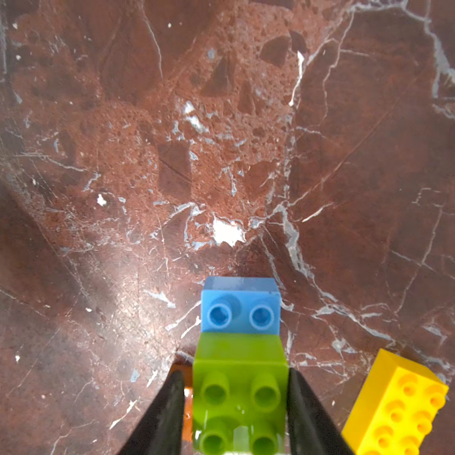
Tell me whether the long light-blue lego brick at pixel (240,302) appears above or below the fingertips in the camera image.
Above.
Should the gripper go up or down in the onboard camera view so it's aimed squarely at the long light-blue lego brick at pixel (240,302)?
Up.
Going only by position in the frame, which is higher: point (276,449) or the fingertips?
The fingertips.
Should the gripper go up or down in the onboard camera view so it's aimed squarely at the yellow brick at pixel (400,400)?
Down.
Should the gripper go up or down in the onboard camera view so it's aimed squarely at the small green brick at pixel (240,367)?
Up.
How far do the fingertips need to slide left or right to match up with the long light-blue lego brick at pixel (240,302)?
2 mm right.
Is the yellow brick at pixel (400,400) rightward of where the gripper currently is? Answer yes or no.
Yes.
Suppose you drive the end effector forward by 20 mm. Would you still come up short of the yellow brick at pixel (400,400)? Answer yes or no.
Yes.
